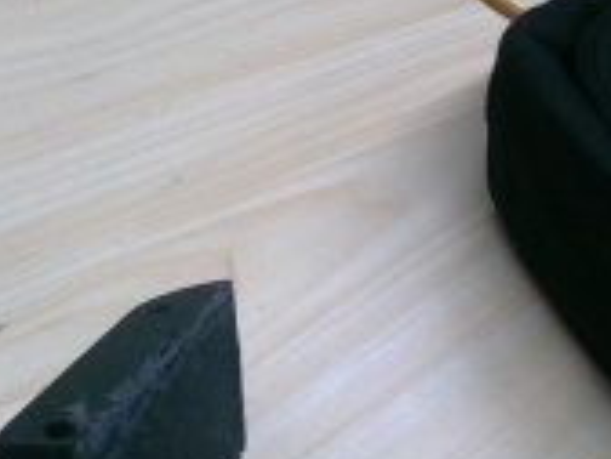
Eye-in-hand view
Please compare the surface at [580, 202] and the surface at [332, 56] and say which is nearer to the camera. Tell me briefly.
Should be the surface at [580, 202].
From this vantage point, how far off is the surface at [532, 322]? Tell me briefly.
About 21.4 centimeters from the camera.
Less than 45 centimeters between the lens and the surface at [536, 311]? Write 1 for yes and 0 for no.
1
